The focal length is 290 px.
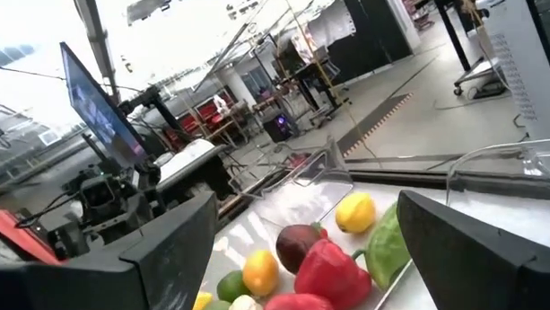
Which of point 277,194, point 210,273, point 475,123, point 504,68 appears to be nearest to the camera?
point 210,273

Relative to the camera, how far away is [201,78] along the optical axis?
489.4 centimetres

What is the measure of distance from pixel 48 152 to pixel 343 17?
5.287m

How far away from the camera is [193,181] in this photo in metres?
1.284

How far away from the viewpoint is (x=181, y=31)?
4594mm

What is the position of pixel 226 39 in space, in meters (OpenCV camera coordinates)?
(-0.808, -1.919, 4.848)

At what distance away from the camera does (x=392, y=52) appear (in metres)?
5.562

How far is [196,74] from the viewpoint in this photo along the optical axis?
485.8 centimetres

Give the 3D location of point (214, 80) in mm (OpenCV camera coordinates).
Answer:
(-1025, -1272, 4969)

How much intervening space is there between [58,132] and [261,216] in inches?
183.61

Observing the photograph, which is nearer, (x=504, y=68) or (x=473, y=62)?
(x=504, y=68)

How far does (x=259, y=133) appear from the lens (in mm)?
5239

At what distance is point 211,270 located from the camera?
60.7cm

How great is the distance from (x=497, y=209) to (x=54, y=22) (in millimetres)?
4734

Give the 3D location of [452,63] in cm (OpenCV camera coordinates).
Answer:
(254.4, -131.1, 406.0)

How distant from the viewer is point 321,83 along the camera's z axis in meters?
5.452

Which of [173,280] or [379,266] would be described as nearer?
[173,280]

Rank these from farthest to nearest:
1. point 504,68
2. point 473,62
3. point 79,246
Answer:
point 473,62
point 504,68
point 79,246

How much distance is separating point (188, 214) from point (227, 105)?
16.879 ft

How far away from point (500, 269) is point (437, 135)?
291.7cm

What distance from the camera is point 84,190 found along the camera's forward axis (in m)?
0.517

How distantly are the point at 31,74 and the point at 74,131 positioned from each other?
0.877 metres
